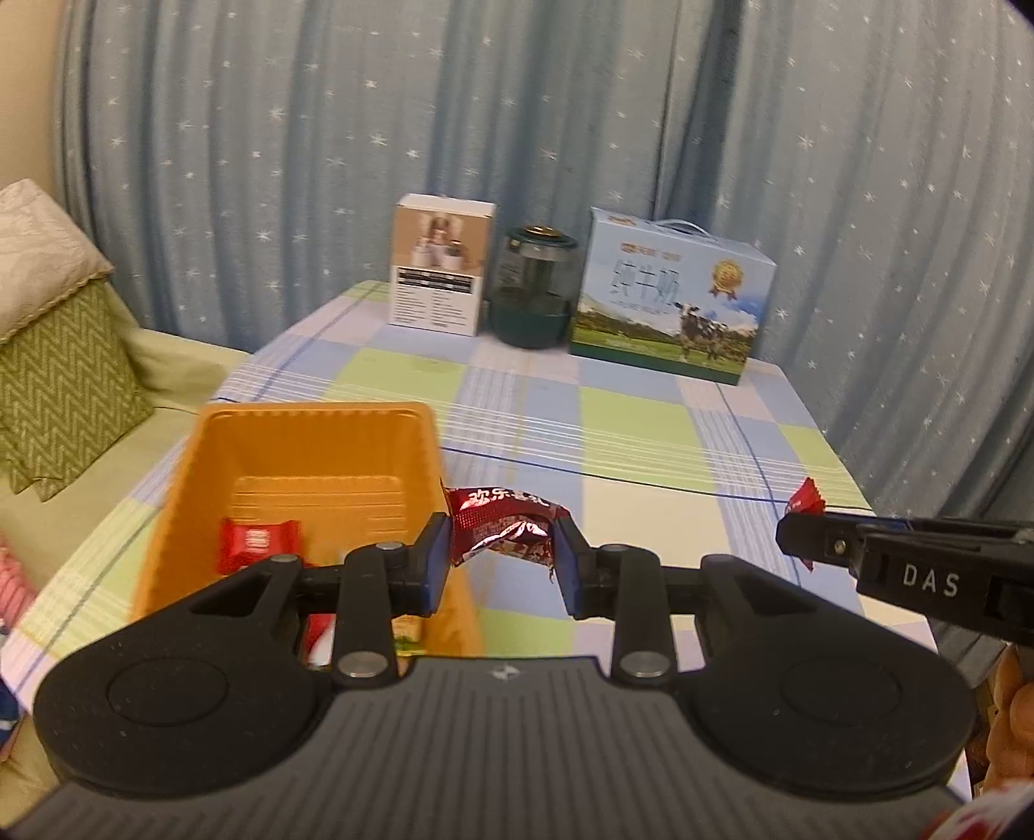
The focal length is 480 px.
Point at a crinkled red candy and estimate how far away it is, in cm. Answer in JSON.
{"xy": [501, 527], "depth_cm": 15.4}
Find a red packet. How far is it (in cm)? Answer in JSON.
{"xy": [258, 543], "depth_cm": 31.5}
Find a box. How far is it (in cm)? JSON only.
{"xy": [443, 265], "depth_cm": 65.8}
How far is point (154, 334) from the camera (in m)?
0.95
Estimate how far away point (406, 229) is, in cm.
63.5
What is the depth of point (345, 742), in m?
0.04
